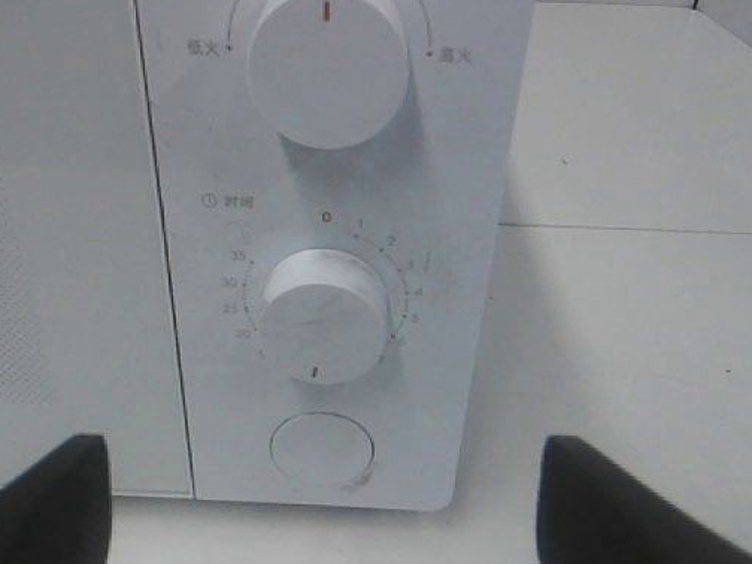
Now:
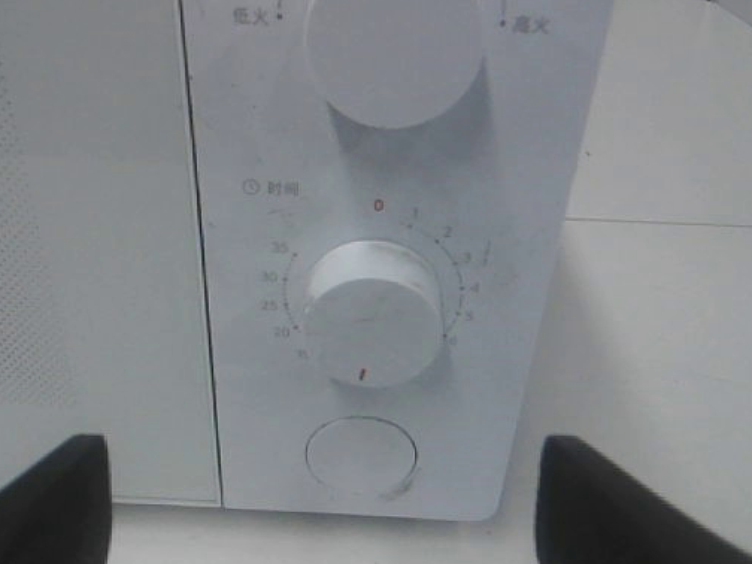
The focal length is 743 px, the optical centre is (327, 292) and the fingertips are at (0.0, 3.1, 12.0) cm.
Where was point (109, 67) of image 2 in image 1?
[76, 89]
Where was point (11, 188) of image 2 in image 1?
out of view
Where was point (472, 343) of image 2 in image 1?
[419, 344]
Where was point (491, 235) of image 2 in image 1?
[431, 244]
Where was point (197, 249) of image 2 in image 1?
[162, 257]
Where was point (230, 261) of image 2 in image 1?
[193, 268]
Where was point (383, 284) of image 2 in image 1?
[330, 289]
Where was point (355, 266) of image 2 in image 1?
[305, 273]
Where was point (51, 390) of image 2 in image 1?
[32, 387]
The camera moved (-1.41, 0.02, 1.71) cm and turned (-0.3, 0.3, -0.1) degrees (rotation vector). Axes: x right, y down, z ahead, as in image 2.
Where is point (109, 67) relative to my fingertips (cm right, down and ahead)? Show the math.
Match in image 1: (76, 89)
Lens distortion: small
With the camera's turn undone = (76, 89) rotated by (0.3, -0.3, 0.1) degrees = (72, 84)
Shift in x = 72 - 109 = -37 px
Pixels from centre = 72 - 327 = -255 px
Depth = (focal length · move right - pixels from centre · move ahead) / shift = (743 · (-1.41) - (-255) · 1.71) / (-37) = (-1047.63 - (-436.05)) / (-37) = -611.58 / (-37) = 16.5 cm
Right of the camera = (x - centre x) · depth / focal length = (109 - 327) · 16.5 / 743 = -4.8 cm
Down from the camera = (y - centre y) · depth / focal length = (67 - 292) · 16.5 / 743 = -5.0 cm
From the fingertips = (right, down, depth) - fingertips = (-4.8, -5.0, 16.5) - (0.0, 3.1, 12.0) = (-4.8, -8.1, 4.5) cm
Would closing now pinch that exact spot? no
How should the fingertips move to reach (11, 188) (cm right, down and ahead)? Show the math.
Match in image 1: out of view, so can't triangulate
Estimated depth ≈ 19.2 cm
Right of the camera = (x - centre x) · depth / focal length = (11 - 327) · 19.2 / 743 = -8.2 cm
Down from the camera = (y - centre y) · depth / focal length = (188 - 292) · 19.2 / 743 = -2.7 cm
From the fingertips = (right, down, depth) - fingertips = (-8.2, -2.7, 19.2) - (0.0, 3.1, 12.0) = (-8.2, -5.8, 7.2) cm
Would closing now pinch that exact spot? no
